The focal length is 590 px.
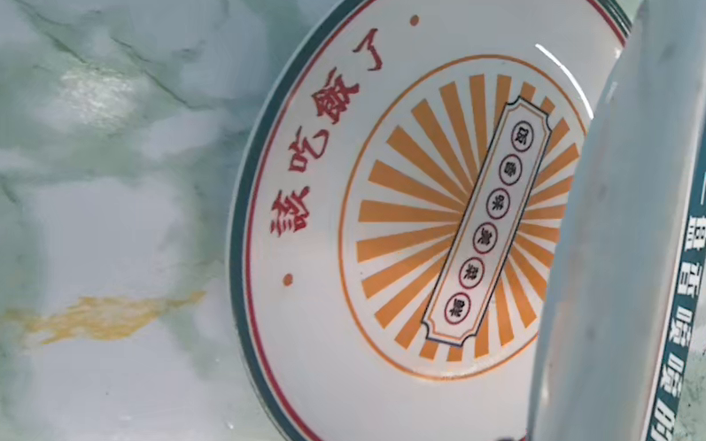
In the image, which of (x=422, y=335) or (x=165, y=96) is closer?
(x=165, y=96)

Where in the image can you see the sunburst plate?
[410, 223]

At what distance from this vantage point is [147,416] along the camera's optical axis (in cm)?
19.2

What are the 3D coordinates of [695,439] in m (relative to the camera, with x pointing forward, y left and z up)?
(0.325, -0.199, -0.122)

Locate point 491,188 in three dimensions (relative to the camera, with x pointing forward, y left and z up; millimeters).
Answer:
(214, -51, 11)

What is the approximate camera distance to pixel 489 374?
23.2 cm

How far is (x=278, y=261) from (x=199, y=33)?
62 mm

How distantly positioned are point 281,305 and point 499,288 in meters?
0.084

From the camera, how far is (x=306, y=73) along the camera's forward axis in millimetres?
172

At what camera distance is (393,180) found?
0.198m

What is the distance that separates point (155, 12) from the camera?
167 millimetres

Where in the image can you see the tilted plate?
[630,235]

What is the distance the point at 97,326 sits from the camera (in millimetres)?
181

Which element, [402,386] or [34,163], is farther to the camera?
[402,386]

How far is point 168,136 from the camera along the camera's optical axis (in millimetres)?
176

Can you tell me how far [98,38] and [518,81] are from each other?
5.02 inches

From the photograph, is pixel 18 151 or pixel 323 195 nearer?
pixel 18 151

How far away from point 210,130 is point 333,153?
0.033 m

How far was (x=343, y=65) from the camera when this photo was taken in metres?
0.178
